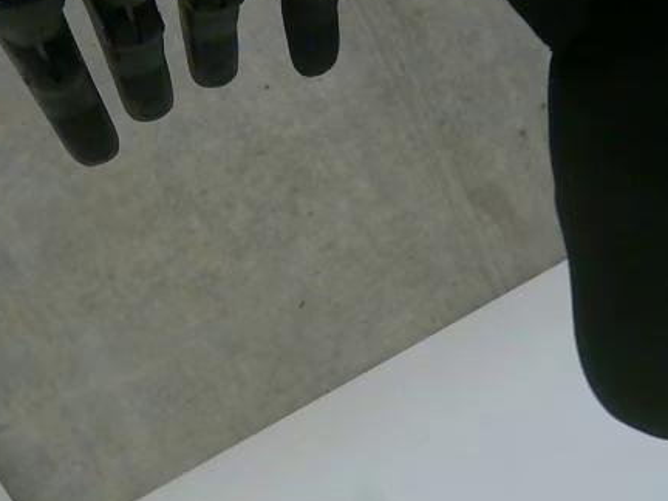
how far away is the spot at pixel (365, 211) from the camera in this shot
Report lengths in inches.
26.1 inches
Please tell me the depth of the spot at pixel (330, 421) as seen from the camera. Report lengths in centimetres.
57.5 centimetres
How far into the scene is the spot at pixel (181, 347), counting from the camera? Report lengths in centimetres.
63.0 centimetres
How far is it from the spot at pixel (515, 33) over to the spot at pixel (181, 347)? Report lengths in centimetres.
49.8 centimetres
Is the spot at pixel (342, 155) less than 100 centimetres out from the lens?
yes
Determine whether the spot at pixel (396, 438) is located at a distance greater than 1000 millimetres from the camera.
no
